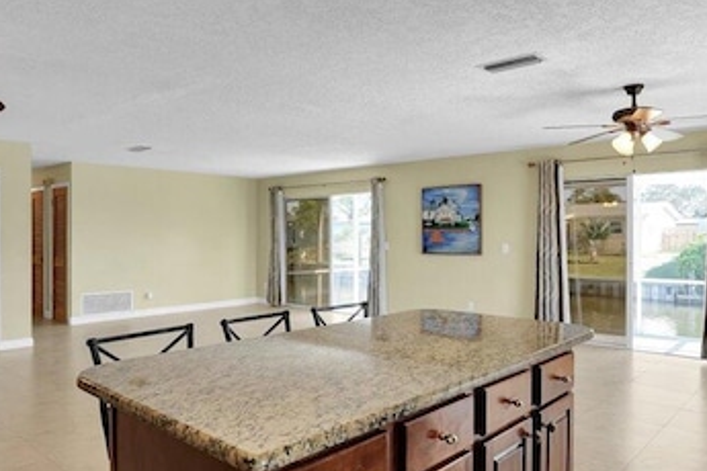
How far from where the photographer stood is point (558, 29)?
3.05 m

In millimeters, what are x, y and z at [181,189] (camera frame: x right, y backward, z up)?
(-2880, -9442, 765)

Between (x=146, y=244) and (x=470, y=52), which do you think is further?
(x=146, y=244)

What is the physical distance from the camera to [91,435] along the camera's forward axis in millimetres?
3716

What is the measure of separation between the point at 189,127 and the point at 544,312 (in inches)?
181

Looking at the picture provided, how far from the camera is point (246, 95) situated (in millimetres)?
4369

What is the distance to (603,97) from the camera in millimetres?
4468

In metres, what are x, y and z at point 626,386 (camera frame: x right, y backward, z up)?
(2.38, -4.95, -1.32)

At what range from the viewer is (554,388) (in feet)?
7.06

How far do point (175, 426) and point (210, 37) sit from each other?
2.46 meters

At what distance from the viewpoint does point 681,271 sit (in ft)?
20.6

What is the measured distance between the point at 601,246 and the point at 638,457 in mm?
3674

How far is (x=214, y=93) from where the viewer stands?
431cm

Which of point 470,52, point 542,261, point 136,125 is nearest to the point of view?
point 470,52

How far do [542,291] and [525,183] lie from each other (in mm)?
1399

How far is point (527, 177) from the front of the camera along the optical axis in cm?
721

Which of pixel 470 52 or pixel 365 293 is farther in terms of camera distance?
pixel 365 293

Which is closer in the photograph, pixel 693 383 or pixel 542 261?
pixel 693 383

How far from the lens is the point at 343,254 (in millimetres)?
9565

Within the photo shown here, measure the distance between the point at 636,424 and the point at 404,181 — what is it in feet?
17.0

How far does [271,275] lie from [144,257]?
2220mm

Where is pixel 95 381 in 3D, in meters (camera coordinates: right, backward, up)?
(-0.73, -1.58, -0.41)

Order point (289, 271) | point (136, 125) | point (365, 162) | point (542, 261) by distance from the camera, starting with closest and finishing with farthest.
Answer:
point (136, 125) < point (542, 261) < point (365, 162) < point (289, 271)
